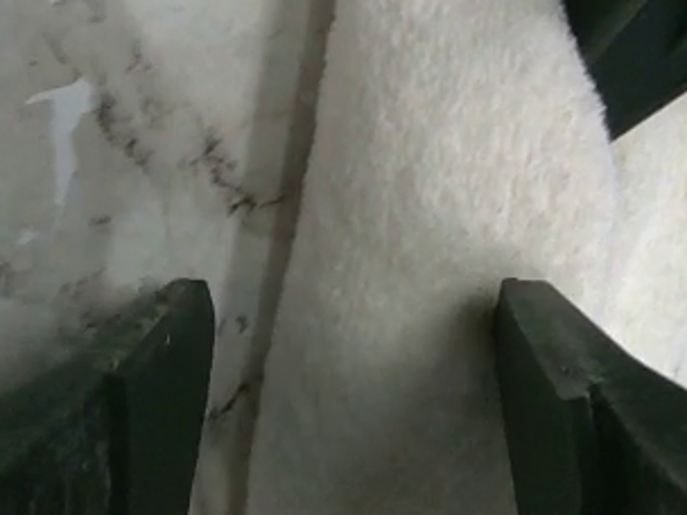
The distance from the camera to the spot at pixel 423,437 is 14.9 cm.
From where the picture was taken, the spot at pixel 676,10 is about 16.0 cm away.
The z-distance from the camera to the spot at pixel 609,464 is 8.5 cm.
The depth at the spot at pixel 68,166 is 14.1 cm.
In camera coordinates, the spot at pixel 432,44 has a depth of 14.6 cm.
